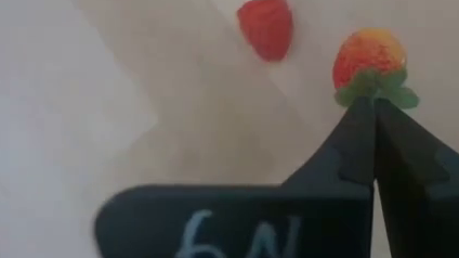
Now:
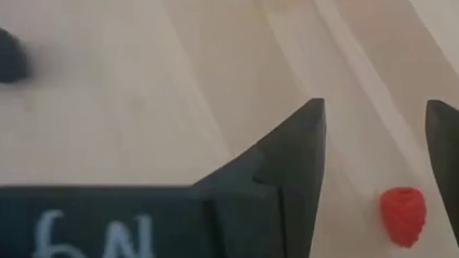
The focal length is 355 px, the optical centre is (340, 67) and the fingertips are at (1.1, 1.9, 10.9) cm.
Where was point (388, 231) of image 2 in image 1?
[252, 44]
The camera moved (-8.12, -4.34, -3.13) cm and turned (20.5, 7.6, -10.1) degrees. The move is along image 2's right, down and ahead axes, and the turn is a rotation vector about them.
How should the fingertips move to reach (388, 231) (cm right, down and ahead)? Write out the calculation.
In image 1: (252, 44)
Lens distortion: small
Corrected for the turn = (252, 44) rotated by (-20.5, -7.6, 10.1) degrees = (190, 154)
Shift in x = 190 − 388 = -198 px
Pixels from centre = 190 − 340 = -150 px
Depth = (focal length × move right − pixels from centre × move ahead) ÷ shift = (355 × (-8.12) − (-150) × (-3.13)) ÷ (-198) = (-2882.6 − 469.5) ÷ (-198) = -3352.1 ÷ (-198) = 16.9 cm
Right of the camera = (x − centre x) × depth ÷ focal length = (388 − 340) × 16.9 ÷ 355 = 2.3 cm
Down from the camera = (y − centre y) × depth ÷ focal length = (231 − 67) × 16.9 ÷ 355 = 7.8 cm
From the fingertips = (right, down, depth) − fingertips = (2.3, 7.8, 16.9) − (1.1, 1.9, 10.9) = (1.2, 5.9, 6.0) cm
Would closing now pinch that exact spot? no
